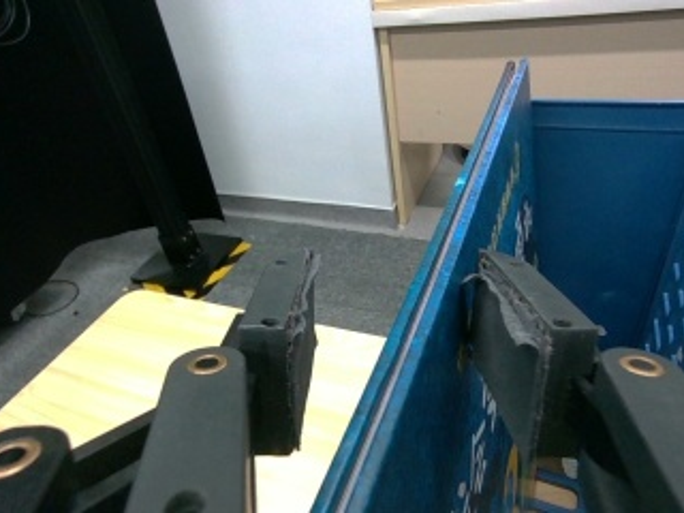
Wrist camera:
Distance of point <608, 30> from the lens? roughly 107.8 cm
Distance from camera: which is greater, point <169, 195> or point <541, 204>? point <169, 195>
Which is closer to the camera if you compare point <640, 195> and point <212, 372>? point <212, 372>
depth of point <631, 65> roughly 110.6 cm
How distant is point <541, 204> from point <631, 65>? roughly 114.6 cm
Compute the depth of point <475, 195> in camera coordinates. roughly 10.2 cm
